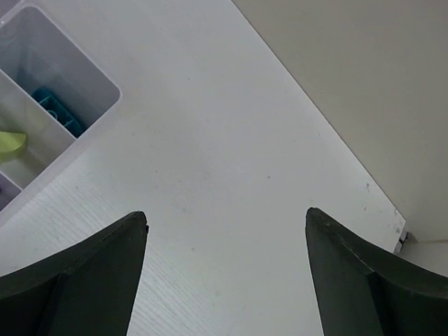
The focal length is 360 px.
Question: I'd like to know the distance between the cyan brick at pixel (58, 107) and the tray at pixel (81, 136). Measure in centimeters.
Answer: 8.9 cm

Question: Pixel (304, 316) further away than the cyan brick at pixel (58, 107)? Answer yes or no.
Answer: yes

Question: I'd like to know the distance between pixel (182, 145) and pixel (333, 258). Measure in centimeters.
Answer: 36.8 cm

